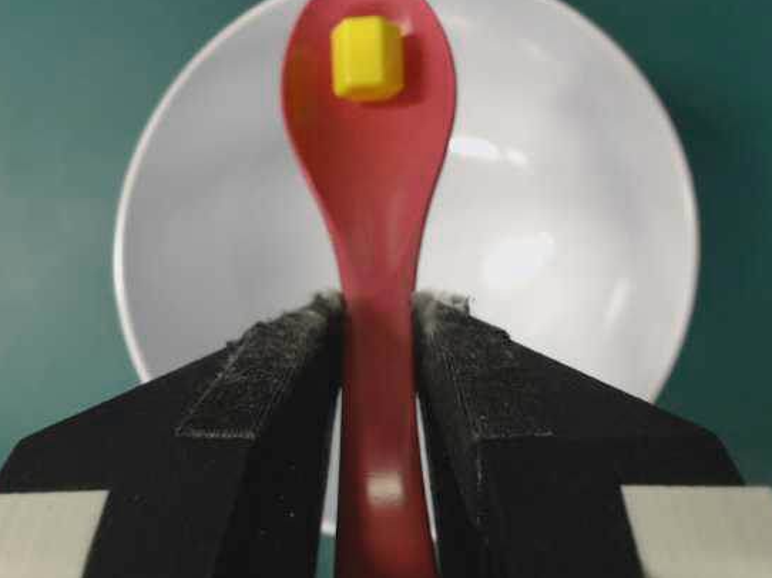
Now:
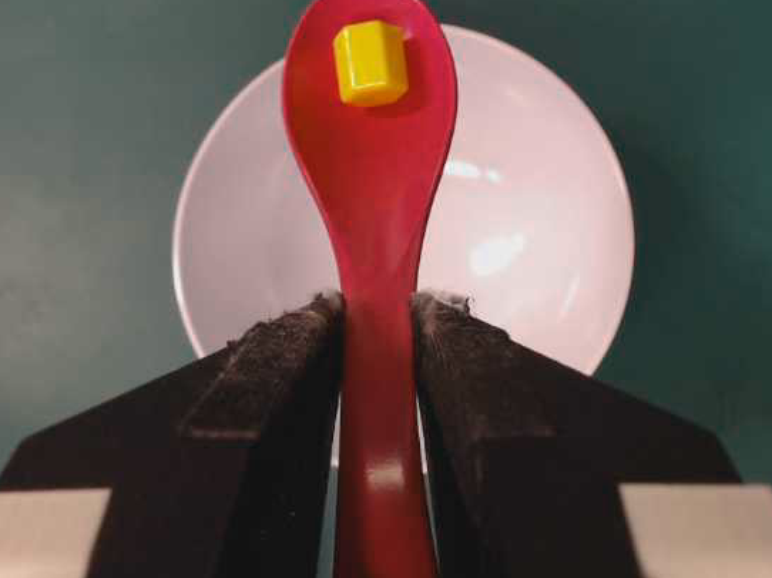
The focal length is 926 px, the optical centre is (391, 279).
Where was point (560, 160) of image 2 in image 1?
[602, 138]
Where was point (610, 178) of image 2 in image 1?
[670, 164]
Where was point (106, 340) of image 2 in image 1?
[52, 360]
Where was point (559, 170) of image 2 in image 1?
[600, 150]
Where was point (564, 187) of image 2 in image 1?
[607, 172]
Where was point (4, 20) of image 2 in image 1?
out of view
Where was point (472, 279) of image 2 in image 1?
[491, 285]
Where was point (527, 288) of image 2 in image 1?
[560, 297]
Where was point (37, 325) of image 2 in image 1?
out of view
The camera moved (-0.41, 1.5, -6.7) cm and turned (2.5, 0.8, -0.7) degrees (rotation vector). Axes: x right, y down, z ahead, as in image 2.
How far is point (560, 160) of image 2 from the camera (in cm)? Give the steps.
In image 1: (602, 138)
Lens distortion: small
With the camera's turn undone = (602, 138) rotated by (-2.5, -0.8, 0.7) degrees = (589, 182)
Disparity in x = 589 - 560 = 29 px
Pixels from centre = 589 - 391 = 198 px
Depth = (focal length × move right - pixels from centre × move ahead) / disparity = (926 × (-0.41) - 198 × (-6.7)) / 29 = (-379.66 - (-1326.6)) / 29 = 946.94 / 29 = 32.7 cm
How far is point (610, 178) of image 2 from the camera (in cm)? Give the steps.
In image 1: (670, 164)
Lens distortion: small
With the camera's turn undone = (670, 164) rotated by (-2.5, -0.8, 0.7) degrees = (656, 209)
Disparity in x = 656 - 610 = 46 px
Pixels from centre = 656 - 391 = 265 px
Depth = (focal length × move right - pixels from centre × move ahead) / disparity = (926 × (-0.41) - 265 × (-6.7)) / 46 = (-379.66 - (-1775.5)) / 46 = 1395.84 / 46 = 30.3 cm
